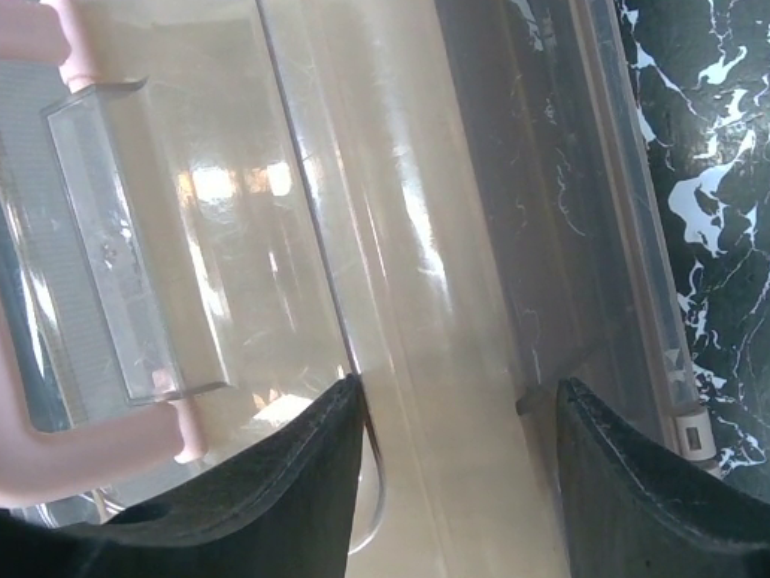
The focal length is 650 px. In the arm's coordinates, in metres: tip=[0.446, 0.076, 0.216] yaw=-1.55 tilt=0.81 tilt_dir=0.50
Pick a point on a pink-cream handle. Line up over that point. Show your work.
Pink-cream handle: at (8, 465)
Going straight down, the gripper lands at: (460, 389)
Offset right in the image ≈ -0.079 m
Offset up in the image ≈ -0.012 m
Image right, in the arm's axes = (cos(yaw), sin(yaw)) = (cos(-1.55), sin(-1.55)) = (0.021, -1.000)
Image up, in the arm's axes = (-sin(yaw), cos(yaw)) = (1.000, 0.021)
Move = offset right × image right + offset up × image up = -0.079 × (0.021, -1.000) + (-0.012) × (1.000, 0.021) = (-0.014, 0.079) m
Target = tip + move = (0.446, 0.076) + (-0.014, 0.079) = (0.432, 0.155) m
Length of the move = √((-0.014)² + 0.079²) = 0.080 m
Lined up before moving (within 0.02 m)? 0.080 ≥ 0.02, so no
